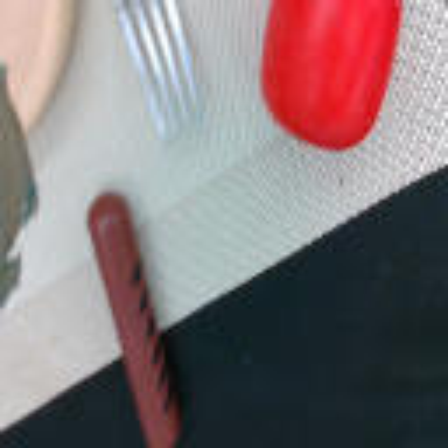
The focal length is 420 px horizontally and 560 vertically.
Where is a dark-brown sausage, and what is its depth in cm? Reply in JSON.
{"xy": [110, 218], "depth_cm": 20.3}
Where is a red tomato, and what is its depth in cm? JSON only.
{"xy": [327, 64], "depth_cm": 15.5}
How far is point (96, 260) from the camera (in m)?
0.226
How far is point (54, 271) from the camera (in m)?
0.229
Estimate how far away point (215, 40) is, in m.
0.190
